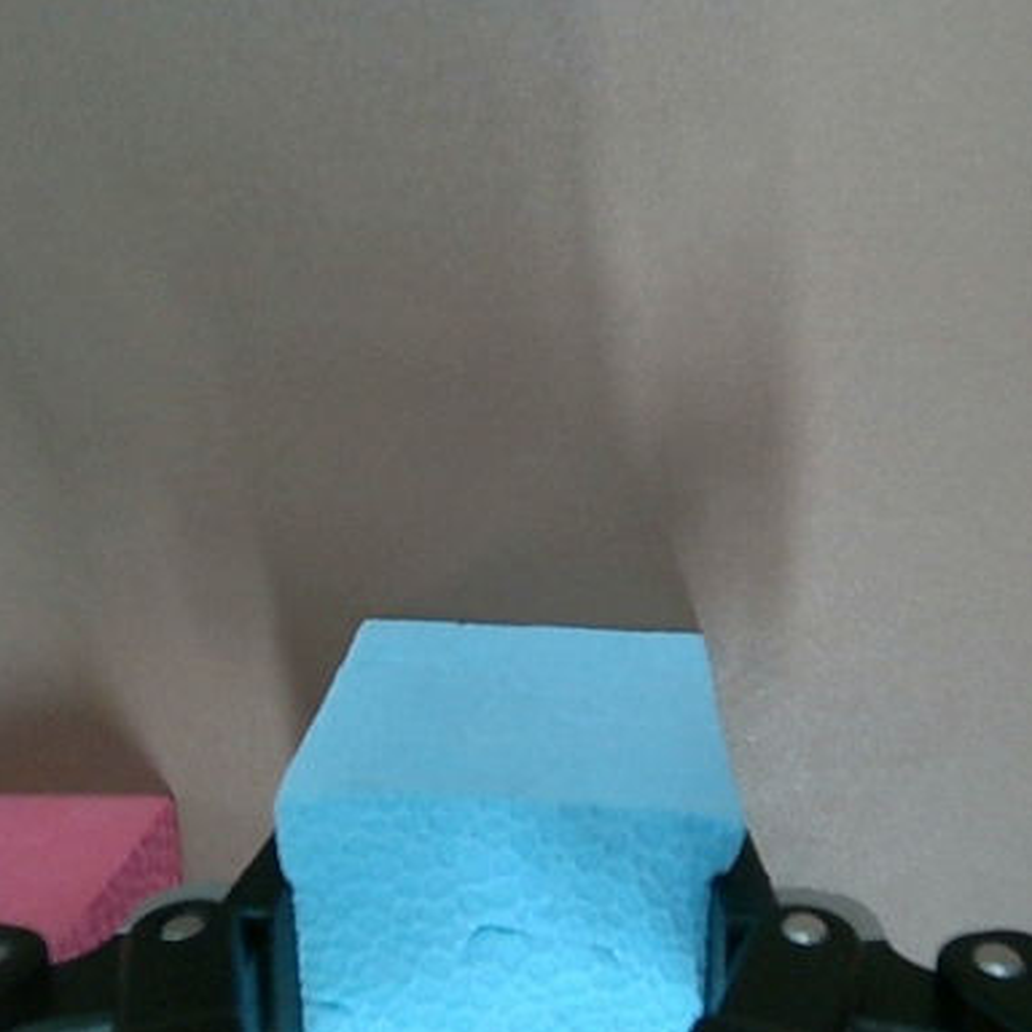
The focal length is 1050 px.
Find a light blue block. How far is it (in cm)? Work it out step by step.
Location: (511, 815)
Edges: (286, 866), (726, 866)
Apparent size = 726 - 286 = 440 px
Real size ≈ 5.3 cm
Depth = focal length × real size / apparent size = 1050 × 5.3 / 440 = 12.6 cm
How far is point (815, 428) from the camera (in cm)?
17.5
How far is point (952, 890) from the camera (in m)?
0.192
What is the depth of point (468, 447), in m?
0.175
